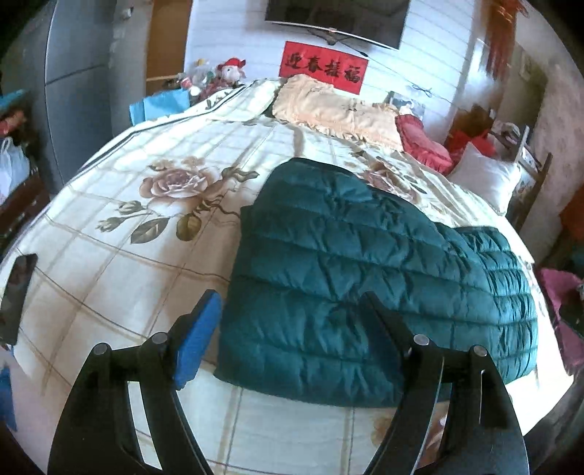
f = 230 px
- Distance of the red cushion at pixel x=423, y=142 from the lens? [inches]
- 36.1 inches.
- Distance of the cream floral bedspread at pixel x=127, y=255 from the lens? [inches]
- 9.6 inches.
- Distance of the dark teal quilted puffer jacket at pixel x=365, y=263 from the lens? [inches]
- 7.2 inches.
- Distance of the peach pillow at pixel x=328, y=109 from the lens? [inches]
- 36.4 inches.
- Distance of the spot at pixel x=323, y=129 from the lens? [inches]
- 36.9 inches.
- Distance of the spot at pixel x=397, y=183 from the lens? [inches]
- 20.7 inches.
